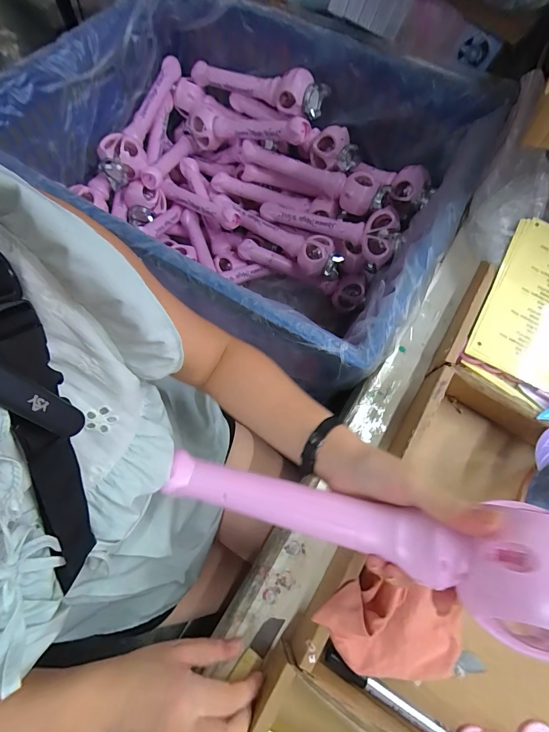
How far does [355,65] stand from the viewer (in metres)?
0.69

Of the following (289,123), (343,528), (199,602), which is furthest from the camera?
(289,123)

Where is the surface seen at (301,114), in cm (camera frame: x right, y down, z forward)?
(5.0, -52.9, 72.3)

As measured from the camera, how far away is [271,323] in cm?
44.5

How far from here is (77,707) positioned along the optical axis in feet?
0.90

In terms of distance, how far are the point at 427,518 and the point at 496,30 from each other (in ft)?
2.77

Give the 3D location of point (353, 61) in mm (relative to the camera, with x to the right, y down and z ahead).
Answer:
(150, -599, 687)

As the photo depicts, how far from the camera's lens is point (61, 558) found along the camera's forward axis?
0.799 feet

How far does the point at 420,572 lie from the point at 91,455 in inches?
9.83

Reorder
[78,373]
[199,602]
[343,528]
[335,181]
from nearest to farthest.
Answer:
[78,373] → [343,528] → [199,602] → [335,181]

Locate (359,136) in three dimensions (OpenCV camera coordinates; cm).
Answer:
(17.5, -49.1, 74.8)

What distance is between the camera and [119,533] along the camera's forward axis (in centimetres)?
28.7

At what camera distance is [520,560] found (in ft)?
0.68

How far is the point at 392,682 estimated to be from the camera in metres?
0.34

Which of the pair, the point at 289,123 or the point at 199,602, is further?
the point at 289,123

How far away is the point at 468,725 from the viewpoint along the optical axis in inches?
13.27

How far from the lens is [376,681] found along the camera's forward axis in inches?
13.09

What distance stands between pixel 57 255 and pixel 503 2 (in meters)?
0.79

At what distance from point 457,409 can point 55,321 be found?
0.45 meters

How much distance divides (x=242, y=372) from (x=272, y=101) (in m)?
0.72

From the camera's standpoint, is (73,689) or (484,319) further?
(484,319)

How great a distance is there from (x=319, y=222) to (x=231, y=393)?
0.60m
